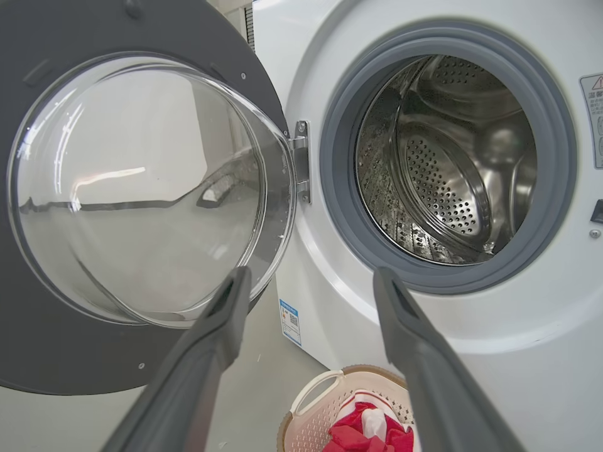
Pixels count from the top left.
Q: Do you think the spot at pixel (549, 179) or the spot at pixel (402, 262) is closer to the camera? Return JSON.
A: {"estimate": "spot at pixel (549, 179)"}
Q: Do you think the spot at pixel (329, 270) or the spot at pixel (531, 370) is closer to the camera? Return JSON.
A: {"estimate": "spot at pixel (531, 370)"}
Q: Do you think the spot at pixel (509, 296) or the spot at pixel (360, 289) is closer to the camera? Return JSON.
A: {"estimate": "spot at pixel (509, 296)"}
Q: Estimate the real-world distance between the spot at pixel (531, 370) and the spot at pixel (549, 179). Answer in m. No need to be exact. Return JSON.
A: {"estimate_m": 0.22}
Q: Camera distance of the spot at pixel (351, 403)? Answer in m. No need to be exact. Return JSON.
A: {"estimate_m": 0.52}
